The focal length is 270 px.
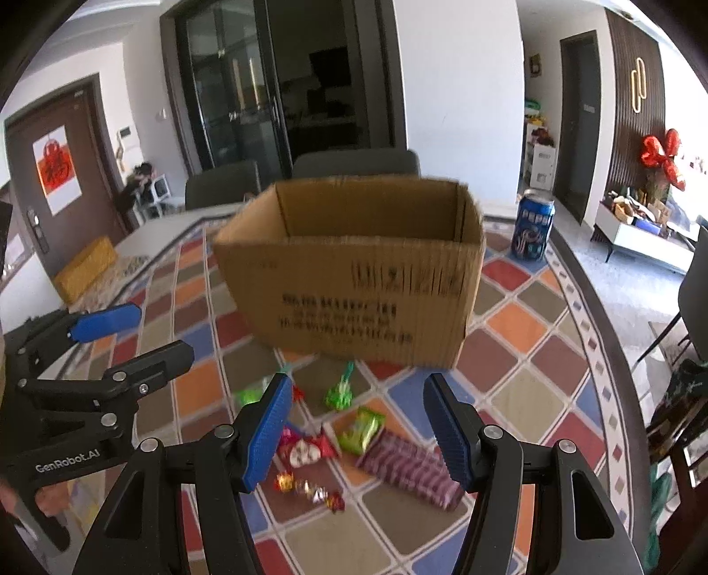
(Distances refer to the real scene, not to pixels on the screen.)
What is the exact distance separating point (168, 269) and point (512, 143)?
4.906 ft

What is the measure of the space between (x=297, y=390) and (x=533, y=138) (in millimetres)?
3826

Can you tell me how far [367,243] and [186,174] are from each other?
2141 mm

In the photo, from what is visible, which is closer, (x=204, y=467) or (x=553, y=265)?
(x=204, y=467)

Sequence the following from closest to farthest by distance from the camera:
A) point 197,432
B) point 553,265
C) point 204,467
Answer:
point 204,467, point 197,432, point 553,265

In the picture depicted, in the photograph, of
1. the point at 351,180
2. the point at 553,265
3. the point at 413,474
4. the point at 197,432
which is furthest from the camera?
the point at 553,265

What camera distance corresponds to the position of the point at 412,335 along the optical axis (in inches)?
9.28

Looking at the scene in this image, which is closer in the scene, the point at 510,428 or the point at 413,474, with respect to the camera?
the point at 413,474

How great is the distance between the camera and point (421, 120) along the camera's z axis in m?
1.084

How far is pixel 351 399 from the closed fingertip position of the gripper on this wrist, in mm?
142

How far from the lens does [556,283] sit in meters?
0.348

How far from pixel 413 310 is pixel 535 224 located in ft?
0.970

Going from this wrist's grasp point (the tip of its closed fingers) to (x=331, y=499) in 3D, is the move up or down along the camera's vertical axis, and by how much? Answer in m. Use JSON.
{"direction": "down", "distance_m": 0.120}

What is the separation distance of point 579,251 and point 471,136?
1.411 m

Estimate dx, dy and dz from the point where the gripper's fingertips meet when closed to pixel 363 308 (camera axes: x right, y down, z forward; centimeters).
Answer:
(0.4, -3.3, 9.7)

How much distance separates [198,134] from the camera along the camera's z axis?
1.436 m

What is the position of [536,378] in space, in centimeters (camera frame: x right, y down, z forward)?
(19.3, 8.1, 24.3)

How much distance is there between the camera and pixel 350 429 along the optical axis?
0.733ft

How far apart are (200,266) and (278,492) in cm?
47.1

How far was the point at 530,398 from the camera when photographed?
228 mm

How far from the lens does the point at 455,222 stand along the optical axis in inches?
11.62

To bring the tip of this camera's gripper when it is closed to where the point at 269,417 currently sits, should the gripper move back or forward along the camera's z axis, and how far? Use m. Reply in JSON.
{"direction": "back", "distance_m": 0.042}

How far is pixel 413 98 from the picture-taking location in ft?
3.318

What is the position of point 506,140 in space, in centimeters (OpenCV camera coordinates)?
(74.0, -81.2, 102.6)

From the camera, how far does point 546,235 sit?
1.156 ft

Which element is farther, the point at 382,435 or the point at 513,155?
the point at 513,155

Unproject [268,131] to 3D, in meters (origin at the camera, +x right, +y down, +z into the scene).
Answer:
(-0.561, -1.094, 1.404)
